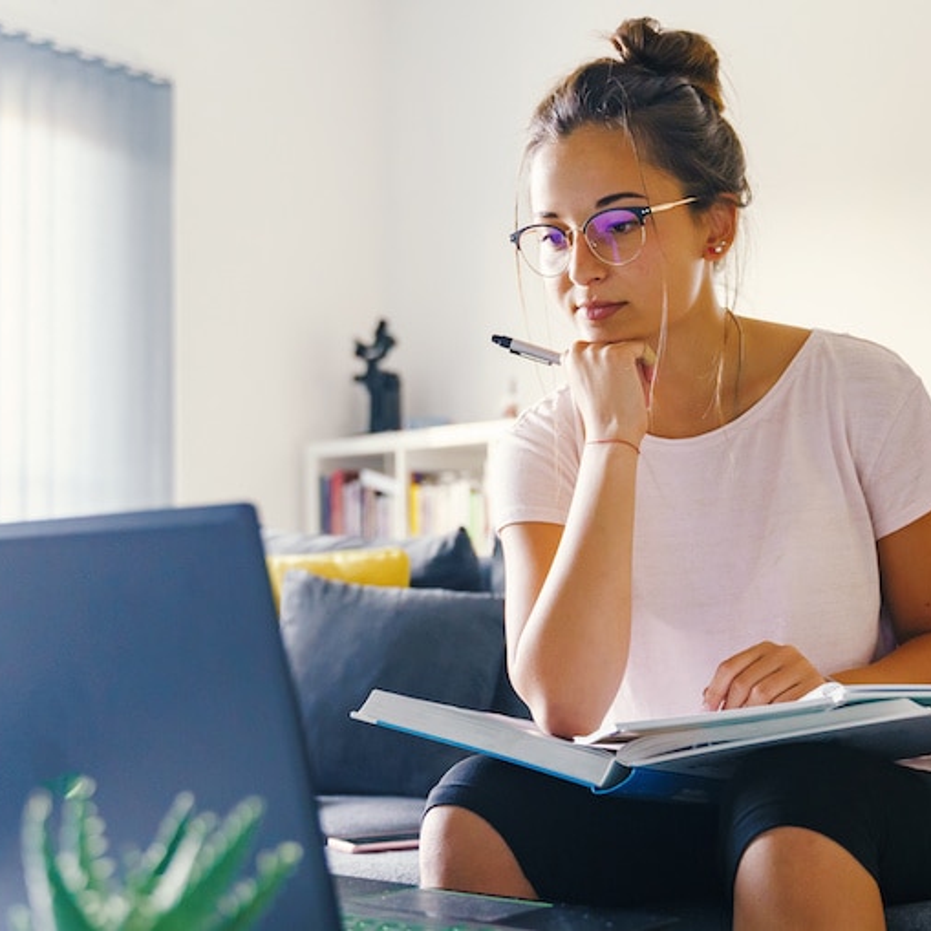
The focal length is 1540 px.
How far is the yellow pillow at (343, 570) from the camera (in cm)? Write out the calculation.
Opposite edges: (269, 578), (411, 568)
Physical size ≈ 25.4 cm
Size in pixels = sqrt((411 - 269)^2 + (578 - 568)^2) = 142 px
Distance from the camera = focal length * physical size / size in pixels = 1540 * 25.4 / 142 = 275.5 cm
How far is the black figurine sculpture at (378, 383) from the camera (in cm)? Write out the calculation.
Opposite edges: (378, 319), (391, 431)
Physical size ≈ 33.5 cm
Size in pixels = sqrt((391 - 378)^2 + (431 - 319)^2) = 113 px
Distance from the camera = focal length * physical size / size in pixels = 1540 * 33.5 / 113 = 456.5 cm
